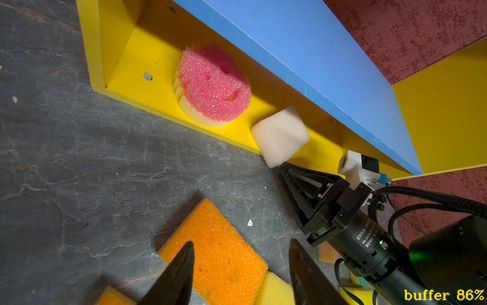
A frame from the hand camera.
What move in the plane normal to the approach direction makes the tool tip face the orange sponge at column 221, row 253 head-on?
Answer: 0.021 m left, then 0.090 m down
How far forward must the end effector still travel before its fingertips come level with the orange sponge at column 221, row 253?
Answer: 0.060 m
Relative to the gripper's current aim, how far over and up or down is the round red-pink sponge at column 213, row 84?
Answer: 0.033 m left, then 0.061 m up
